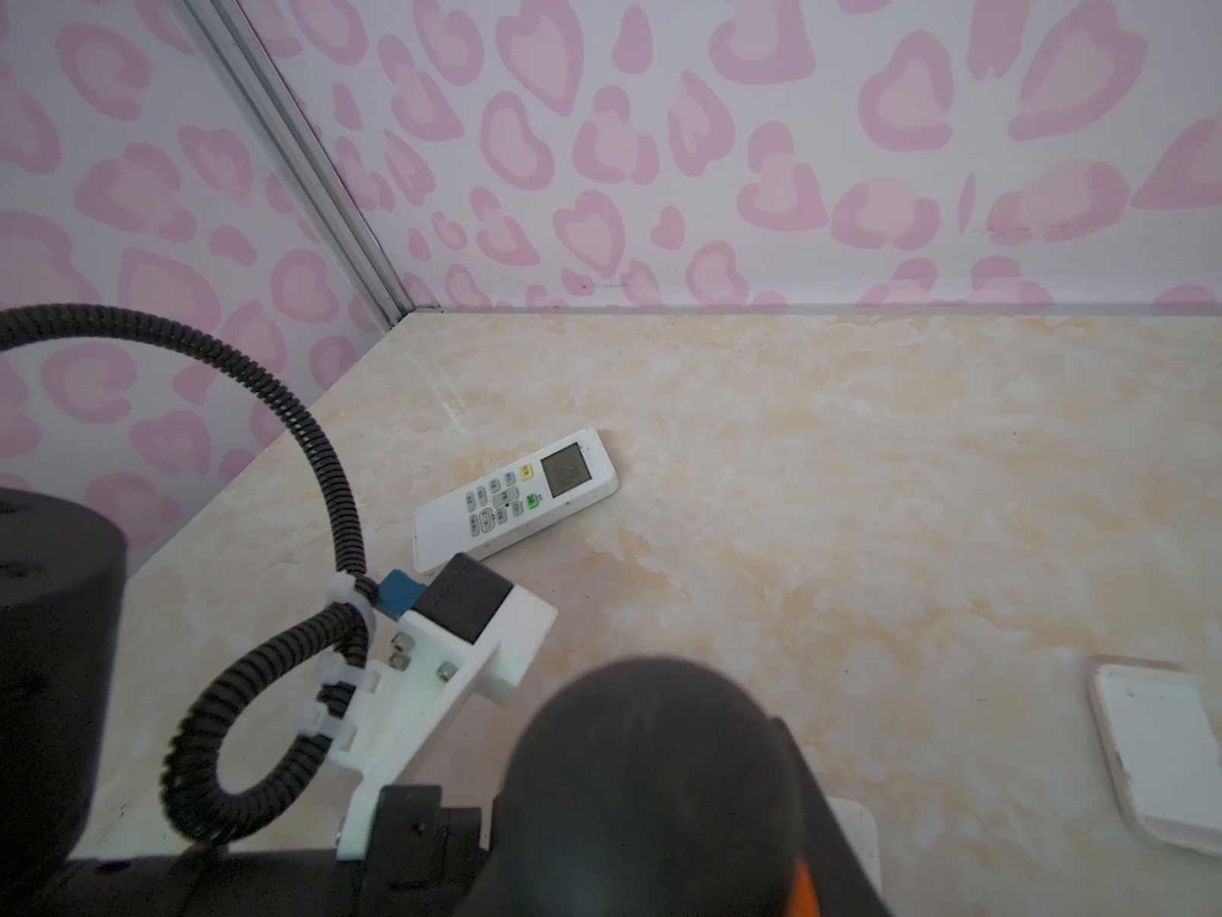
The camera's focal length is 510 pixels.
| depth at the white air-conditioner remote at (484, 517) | 32.0cm |
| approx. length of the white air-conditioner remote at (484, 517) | 13.2cm |
